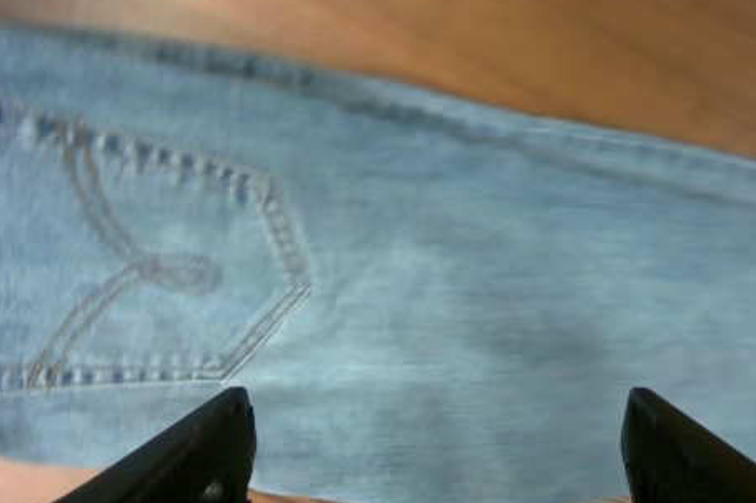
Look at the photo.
Does the stitched back pocket @ (137, 278) appear on the left or right relative to the tool tip?
[1] right
[2] left
Answer: 2
how far is the stitched back pocket @ (137, 278) in front of gripper along the direction its pointing
[1] 32.3 centimeters
[2] 45.3 centimeters
[3] 23.1 centimeters
[4] 16.5 centimeters
Answer: 4
